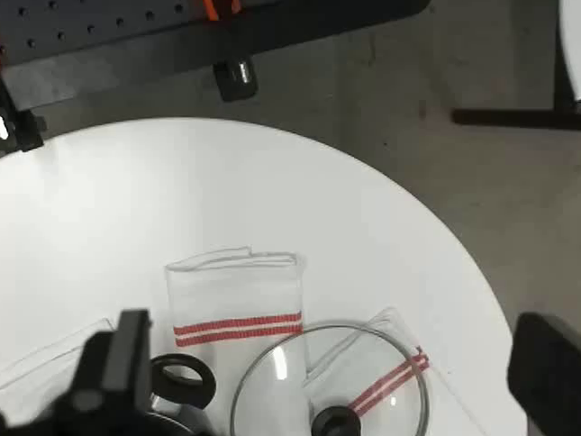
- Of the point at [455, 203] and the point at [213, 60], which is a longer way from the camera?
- the point at [455, 203]
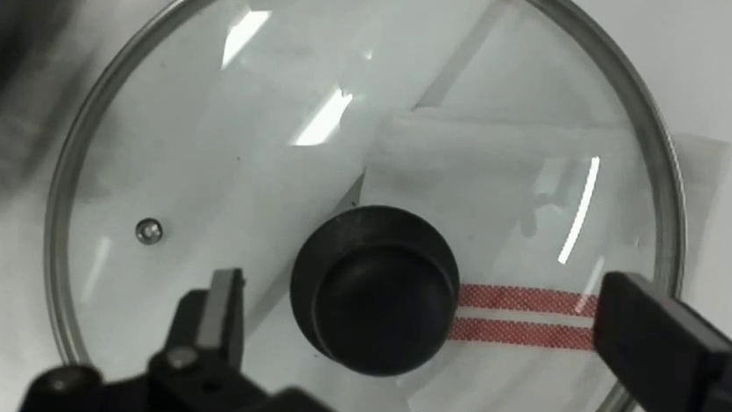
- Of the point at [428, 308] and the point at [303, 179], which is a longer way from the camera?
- the point at [303, 179]
